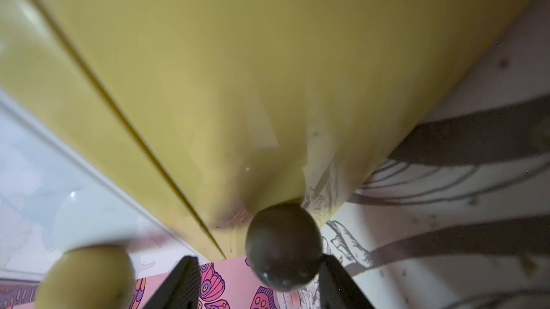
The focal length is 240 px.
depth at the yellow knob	0.08 meters
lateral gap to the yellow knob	left by 0.05 meters
